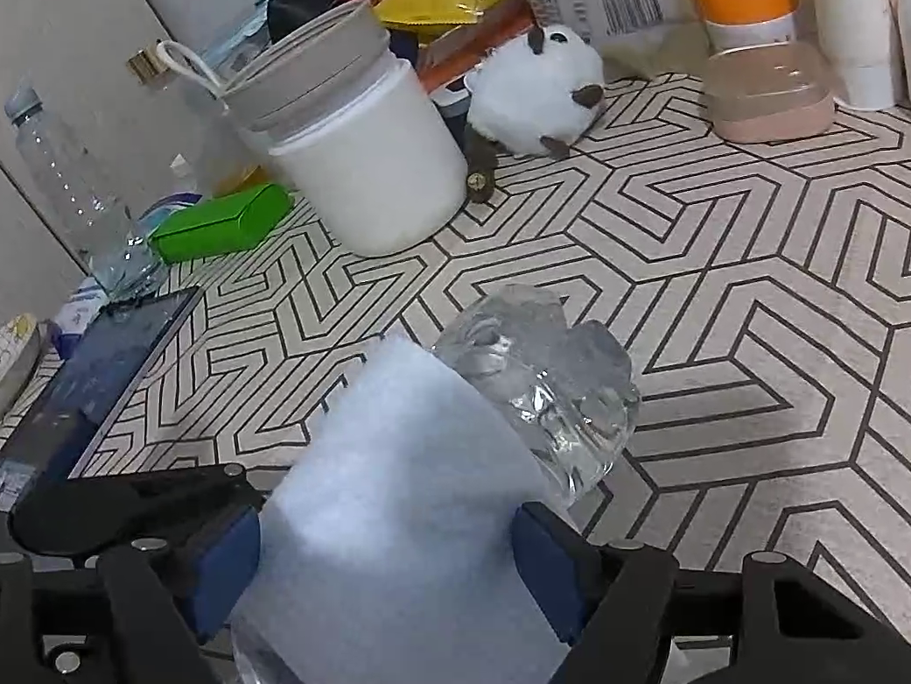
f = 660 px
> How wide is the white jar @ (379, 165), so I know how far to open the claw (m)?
0.090
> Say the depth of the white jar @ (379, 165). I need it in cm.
34.1
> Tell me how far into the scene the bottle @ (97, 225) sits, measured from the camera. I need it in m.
0.532
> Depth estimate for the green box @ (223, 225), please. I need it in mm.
511
